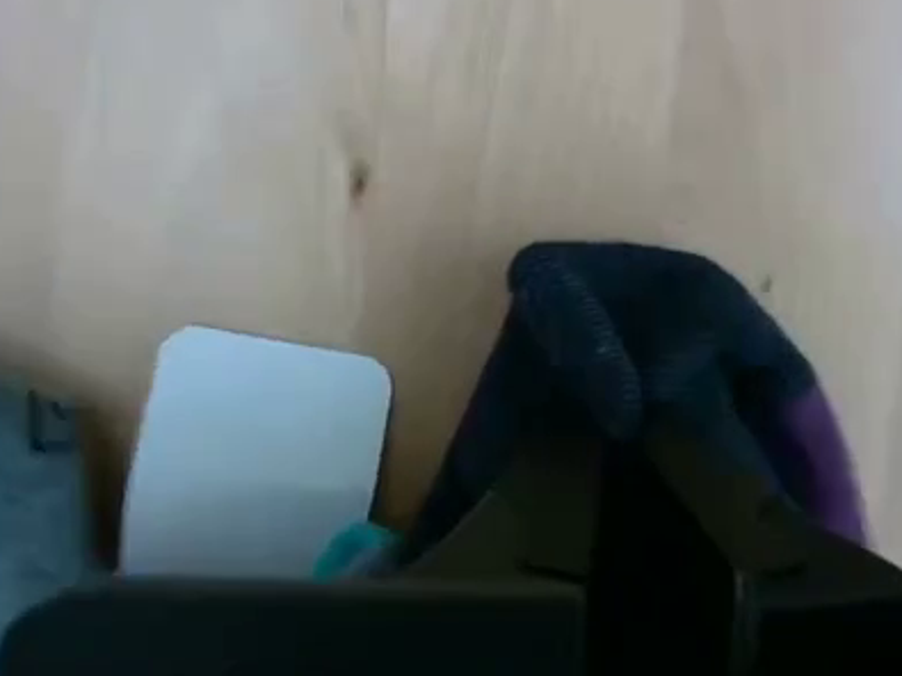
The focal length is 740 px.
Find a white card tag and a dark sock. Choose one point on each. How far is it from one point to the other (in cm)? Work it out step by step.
White card tag: pixel (254, 451), depth ≈ 11.6 cm
Dark sock: pixel (569, 336), depth ≈ 9.8 cm
Offset across the image ≈ 5.2 cm
Depth offset = 11.6 − 9.8 = 1.8 cm
Straight-line distance = √(offset across the image² + depth offset²) = √(5.2² + 1.8²) = 5.5 cm
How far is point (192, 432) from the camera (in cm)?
11.4
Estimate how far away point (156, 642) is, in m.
0.036
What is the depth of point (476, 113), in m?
0.116
